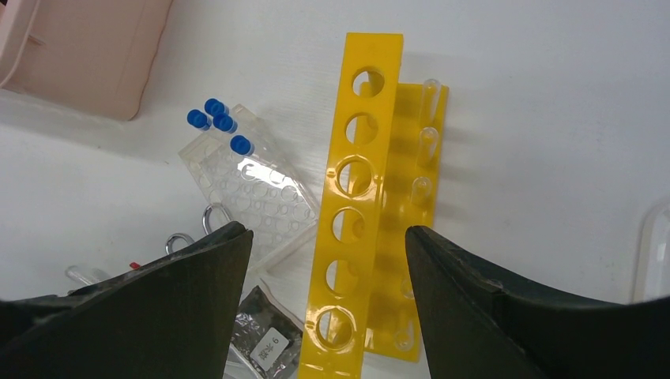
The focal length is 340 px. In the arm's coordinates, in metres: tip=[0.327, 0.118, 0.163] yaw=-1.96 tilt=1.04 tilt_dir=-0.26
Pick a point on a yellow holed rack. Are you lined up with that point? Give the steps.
Yellow holed rack: at (382, 171)
Spot straight below the gripper: (352, 233)
Error right in the image ≈ 0.020 m
Error up in the image ≈ 0.038 m
Image right, in the arm's axes = (cos(yaw), sin(yaw)) = (cos(-1.96), sin(-1.96)) = (-0.379, -0.925)
Image up, in the arm's axes = (-sin(yaw), cos(yaw)) = (0.925, -0.379)
Move = error right × image right + error up × image up = 0.020 × (-0.379, -0.925) + 0.038 × (0.925, -0.379) = (0.028, -0.033) m
Goal = tip + move = (0.327, 0.118) + (0.028, -0.033) = (0.355, 0.085) m
Distance to move = √(0.028² + (-0.033)²) = 0.043 m
Lined up (within 0.02 m)? 0.043 ≥ 0.02, so no
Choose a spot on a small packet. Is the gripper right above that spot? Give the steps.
Small packet: at (266, 341)
Spot straight below the gripper: (352, 233)
Error right in the image ≈ -0.084 m
Error up in the image ≈ -0.091 m
Image right, in the arm's axes = (cos(yaw), sin(yaw)) = (cos(-1.96), sin(-1.96)) = (-0.379, -0.925)
Image up, in the arm's axes = (-sin(yaw), cos(yaw)) = (0.925, -0.379)
Move = error right × image right + error up × image up = -0.084 × (-0.379, -0.925) + (-0.091) × (0.925, -0.379) = (-0.052, 0.112) m
Goal = tip + move = (0.327, 0.118) + (-0.052, 0.112) = (0.275, 0.230) m
Distance to move = √((-0.052)² + 0.112²) = 0.123 m
Lined up (within 0.02 m)? 0.123 ≥ 0.02, so no
